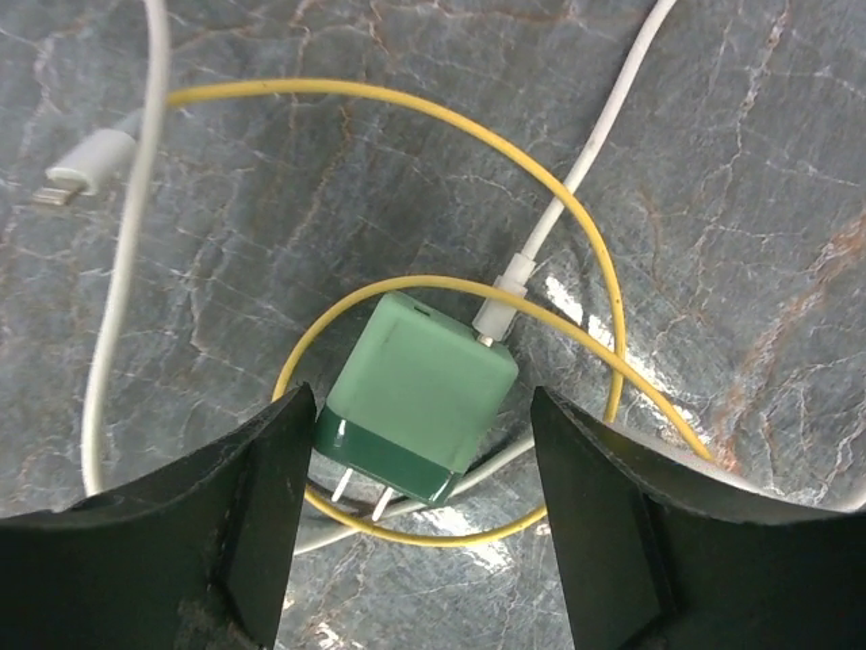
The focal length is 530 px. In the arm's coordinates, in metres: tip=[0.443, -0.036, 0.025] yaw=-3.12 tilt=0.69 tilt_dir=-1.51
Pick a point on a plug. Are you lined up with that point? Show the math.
Plug: pixel (413, 402)
Going straight down, the gripper lands at: (423, 400)
Gap right in the picture ≈ -0.002 m
Gap up in the picture ≈ 0.006 m
Picture right, in the arm's axes = (cos(yaw), sin(yaw)) = (cos(-3.12), sin(-3.12)) = (-1.000, -0.022)
Picture up, in the arm's axes = (-sin(yaw), cos(yaw)) = (0.022, -1.000)
Move = gap right × picture right + gap up × picture up = -0.002 × (-1.000, -0.022) + 0.006 × (0.022, -1.000) = (0.002, -0.006) m
New position = tip + move = (0.443, -0.036) + (0.002, -0.006) = (0.445, -0.042) m
Length of the move = √(0.002² + (-0.006)²) = 0.006 m
Lined up (within 0.02 m)? 0.006 < 0.02, so yes
